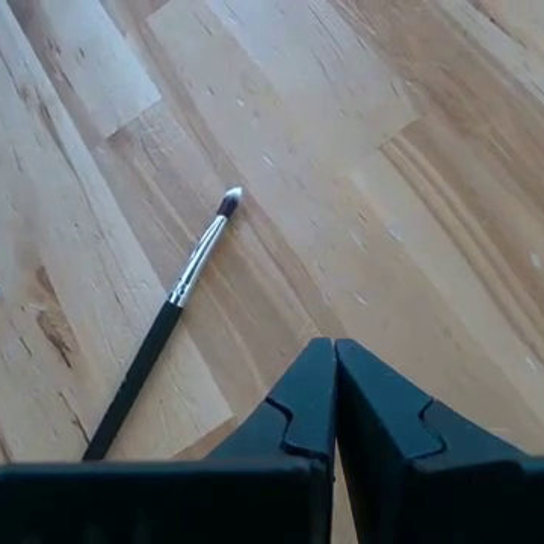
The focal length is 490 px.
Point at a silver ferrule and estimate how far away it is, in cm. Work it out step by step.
Position in the image: (185, 286)
Endpoints: (175, 303), (222, 217)
Span in the image = sqrt((222 - 175)**2 + (303 - 217)**2) = 98 px
Real span ~ 3.9 cm
Depth = focal length * real span / span in the image = 490 * 3.9 / 98 = 19.5 cm
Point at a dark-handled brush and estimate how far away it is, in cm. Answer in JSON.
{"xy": [165, 324], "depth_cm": 19.2}
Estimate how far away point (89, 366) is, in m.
0.200
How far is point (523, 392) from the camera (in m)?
0.160
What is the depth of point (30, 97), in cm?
25.1
